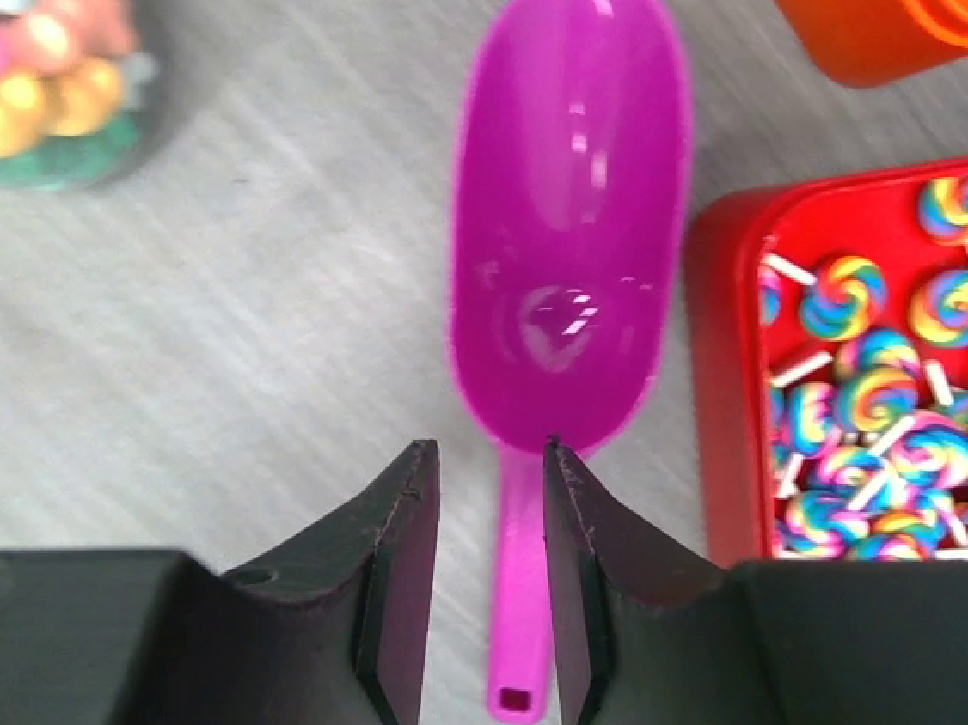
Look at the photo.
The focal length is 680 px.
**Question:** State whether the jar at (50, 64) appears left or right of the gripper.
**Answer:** left

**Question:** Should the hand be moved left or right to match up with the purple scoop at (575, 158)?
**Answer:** right

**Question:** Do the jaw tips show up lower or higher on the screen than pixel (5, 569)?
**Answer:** higher

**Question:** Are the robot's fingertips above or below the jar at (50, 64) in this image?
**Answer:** below

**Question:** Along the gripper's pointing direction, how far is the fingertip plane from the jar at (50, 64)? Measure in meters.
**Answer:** 0.072 meters

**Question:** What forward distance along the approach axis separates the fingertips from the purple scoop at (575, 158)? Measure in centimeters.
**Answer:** 7.4 centimeters

